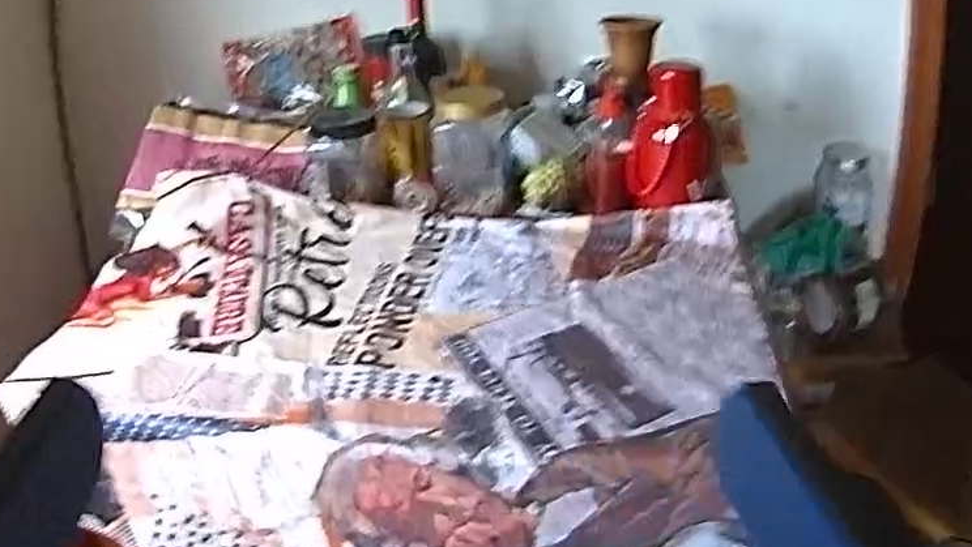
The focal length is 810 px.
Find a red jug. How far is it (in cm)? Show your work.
Pixel: (670, 133)
Opposite edges: (669, 62), (669, 205)
Size in pixels = 205 - 62 = 143 px
Actual size ≈ 17.2 cm
Distance from the camera = focal length · actual size / size in pixels = 810 · 17.2 / 143 = 97.4 cm
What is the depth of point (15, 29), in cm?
133.9
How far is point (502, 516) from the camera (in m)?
0.645
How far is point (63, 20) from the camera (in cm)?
144.5
